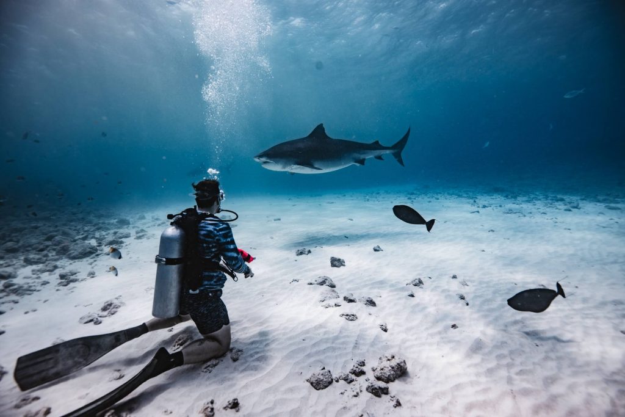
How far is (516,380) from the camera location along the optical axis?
108 inches

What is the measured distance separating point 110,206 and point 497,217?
33.6 m

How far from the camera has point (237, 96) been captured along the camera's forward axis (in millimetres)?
63656

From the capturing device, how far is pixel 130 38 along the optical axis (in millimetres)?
27922

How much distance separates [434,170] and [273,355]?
83.2 m

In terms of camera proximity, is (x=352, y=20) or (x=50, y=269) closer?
(x=50, y=269)

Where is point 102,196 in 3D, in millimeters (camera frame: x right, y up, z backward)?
(-35127, 2039, -39562)

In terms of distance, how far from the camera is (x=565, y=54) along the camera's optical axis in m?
37.0

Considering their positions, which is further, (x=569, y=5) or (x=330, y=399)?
(x=569, y=5)

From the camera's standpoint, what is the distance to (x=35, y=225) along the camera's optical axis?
12180 millimetres

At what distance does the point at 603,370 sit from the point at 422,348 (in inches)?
80.7

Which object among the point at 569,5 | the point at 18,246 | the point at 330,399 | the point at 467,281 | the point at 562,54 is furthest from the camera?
the point at 562,54

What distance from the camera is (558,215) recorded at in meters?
11.7

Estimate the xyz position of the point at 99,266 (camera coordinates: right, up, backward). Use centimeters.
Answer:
(-663, -180, -736)

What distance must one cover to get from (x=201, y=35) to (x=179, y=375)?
37.4m

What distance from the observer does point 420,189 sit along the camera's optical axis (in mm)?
29766

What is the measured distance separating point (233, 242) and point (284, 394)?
176 centimetres

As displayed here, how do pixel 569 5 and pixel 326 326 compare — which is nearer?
pixel 326 326

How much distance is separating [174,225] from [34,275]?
7497 mm

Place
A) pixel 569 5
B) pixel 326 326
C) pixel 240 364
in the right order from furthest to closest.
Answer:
pixel 569 5, pixel 326 326, pixel 240 364

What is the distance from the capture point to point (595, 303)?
172 inches

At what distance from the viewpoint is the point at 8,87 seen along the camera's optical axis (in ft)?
126

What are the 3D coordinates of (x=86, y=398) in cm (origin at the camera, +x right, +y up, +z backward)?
(-243, -205, -255)
